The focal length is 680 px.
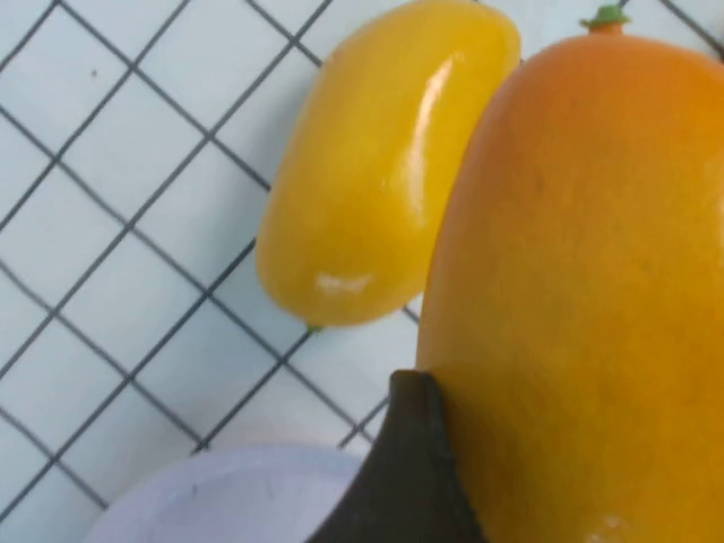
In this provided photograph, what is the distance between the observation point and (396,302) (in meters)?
0.22

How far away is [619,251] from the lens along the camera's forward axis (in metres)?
0.10

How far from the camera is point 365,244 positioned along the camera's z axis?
203 millimetres

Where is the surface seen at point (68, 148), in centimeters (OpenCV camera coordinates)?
(-11.4, -5.2, 27.2)

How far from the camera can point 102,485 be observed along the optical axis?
0.28 m

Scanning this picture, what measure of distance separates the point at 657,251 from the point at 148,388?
22.6 centimetres

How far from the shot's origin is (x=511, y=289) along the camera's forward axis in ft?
0.34

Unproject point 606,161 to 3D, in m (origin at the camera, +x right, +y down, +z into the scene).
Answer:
(0.036, -0.017, 0.099)

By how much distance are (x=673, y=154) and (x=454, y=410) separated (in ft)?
0.16

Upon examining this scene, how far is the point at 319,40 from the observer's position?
0.26 metres

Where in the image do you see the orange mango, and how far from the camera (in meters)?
(589,282), 0.099 meters

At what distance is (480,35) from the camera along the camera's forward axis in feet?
0.68

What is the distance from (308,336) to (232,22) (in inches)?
4.84

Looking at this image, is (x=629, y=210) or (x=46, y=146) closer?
(x=629, y=210)

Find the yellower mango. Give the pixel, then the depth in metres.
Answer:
[373, 171], 0.198 metres

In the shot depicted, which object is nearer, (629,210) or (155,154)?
(629,210)

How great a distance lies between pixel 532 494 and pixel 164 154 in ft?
0.69

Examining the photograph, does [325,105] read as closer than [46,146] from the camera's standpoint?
Yes

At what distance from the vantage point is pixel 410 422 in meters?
0.10
